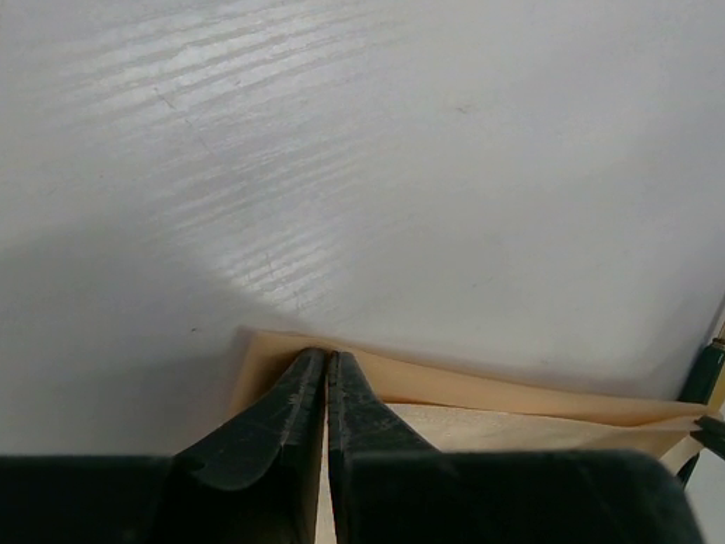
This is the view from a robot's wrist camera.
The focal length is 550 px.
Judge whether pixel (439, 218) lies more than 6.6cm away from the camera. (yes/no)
Yes
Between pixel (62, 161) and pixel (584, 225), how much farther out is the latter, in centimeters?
Compared with pixel (62, 161), pixel (584, 225) is farther from the lens by 9.8cm.
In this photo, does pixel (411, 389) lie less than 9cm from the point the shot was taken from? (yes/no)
No
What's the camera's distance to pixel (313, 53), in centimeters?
From the viewpoint of this photo, pixel (313, 53) is 13.0cm away.
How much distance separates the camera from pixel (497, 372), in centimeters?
Pixel (497, 372) is at a depth of 19.8cm.
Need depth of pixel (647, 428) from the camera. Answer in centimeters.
From the viewpoint of this photo, pixel (647, 428) is 25.4cm away.
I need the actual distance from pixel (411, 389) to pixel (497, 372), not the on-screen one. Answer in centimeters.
Taking depth into account, pixel (411, 389) and pixel (497, 372) are 4.0cm apart.
